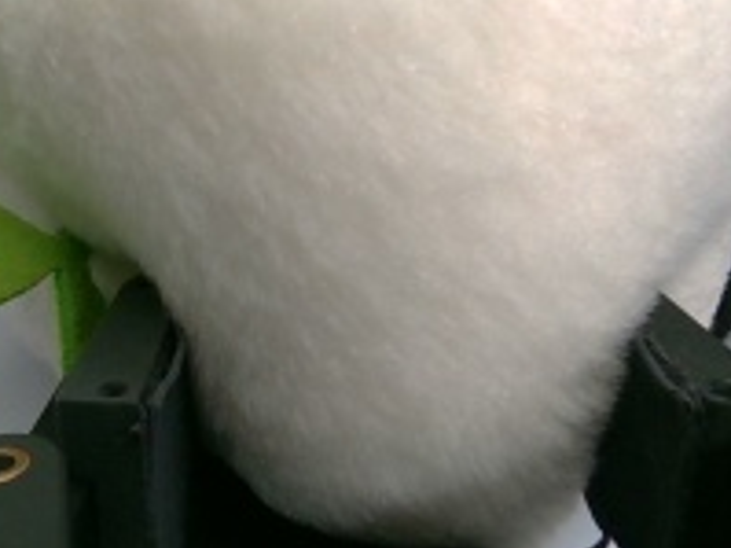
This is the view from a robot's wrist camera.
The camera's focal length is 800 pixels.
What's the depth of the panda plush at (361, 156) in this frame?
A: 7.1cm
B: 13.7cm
A
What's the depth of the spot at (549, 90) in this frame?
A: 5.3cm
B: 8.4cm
B
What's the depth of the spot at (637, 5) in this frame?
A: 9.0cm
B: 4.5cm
A
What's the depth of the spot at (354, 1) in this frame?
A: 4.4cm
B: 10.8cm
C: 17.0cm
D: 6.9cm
D
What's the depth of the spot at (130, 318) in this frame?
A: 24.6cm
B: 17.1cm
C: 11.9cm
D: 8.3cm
D
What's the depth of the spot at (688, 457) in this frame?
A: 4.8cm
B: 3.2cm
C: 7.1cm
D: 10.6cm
C
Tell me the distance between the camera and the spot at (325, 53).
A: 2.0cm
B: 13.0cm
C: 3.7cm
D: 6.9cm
D
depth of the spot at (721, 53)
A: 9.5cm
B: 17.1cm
A
